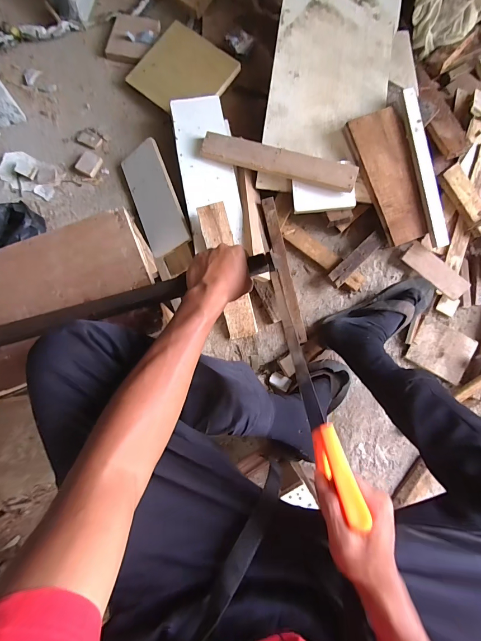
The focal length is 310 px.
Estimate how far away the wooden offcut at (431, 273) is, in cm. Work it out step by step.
Edge pixels: (406, 248), (462, 295)
Actual size ≈ 16.9 cm
Size in the image = √((462 − 406)² + (295 − 248)²) = 73 px
Distance from the camera = focal length × actual size ÷ size in the image = 310 × 16.9 ÷ 73 = 71.8 cm
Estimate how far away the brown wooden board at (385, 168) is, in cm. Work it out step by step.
Edge pixels: (367, 114), (417, 240)
Actual size ≈ 29.7 cm
Size in the image = √((417 − 367)² + (240 − 114)²) = 136 px
Distance from the camera = focal length × actual size ÷ size in the image = 310 × 29.7 ÷ 136 = 67.7 cm
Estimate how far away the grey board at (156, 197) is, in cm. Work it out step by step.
Edge pixels: (136, 148), (174, 249)
Actual size ≈ 24.6 cm
Size in the image = √((174 − 136)² + (249 − 148)²) = 108 px
Distance from the camera = focal length × actual size ÷ size in the image = 310 × 24.6 ÷ 108 = 70.6 cm
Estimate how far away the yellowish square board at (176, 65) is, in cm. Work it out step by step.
Edge pixels: (153, 44), (221, 95)
Actual size ≈ 21.0 cm
Size in the image = √((221 − 153)² + (95 − 44)²) = 85 px
Distance from the camera = focal length × actual size ÷ size in the image = 310 × 21.0 ÷ 85 = 76.6 cm
